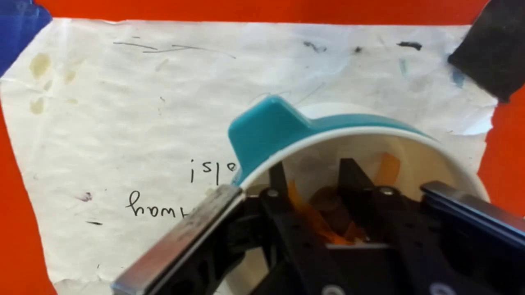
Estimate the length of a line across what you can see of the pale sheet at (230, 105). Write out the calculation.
Real size ≈ 26.9 cm
Opposite edges: (23, 176), (467, 26)
Size in pixels = √((467 − 23)² + (176 − 26)²) = 469 px
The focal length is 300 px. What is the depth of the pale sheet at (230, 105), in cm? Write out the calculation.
Depth = focal length × real size ÷ size in pixels = 300 × 26.9 ÷ 469 = 17.2 cm
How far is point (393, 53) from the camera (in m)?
0.17
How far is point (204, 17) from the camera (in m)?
0.15
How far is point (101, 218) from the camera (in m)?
0.20
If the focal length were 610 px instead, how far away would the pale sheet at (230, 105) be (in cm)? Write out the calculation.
Depth = focal length × real size ÷ size in pixels = 610 × 26.9 ÷ 469 = 35.0 cm
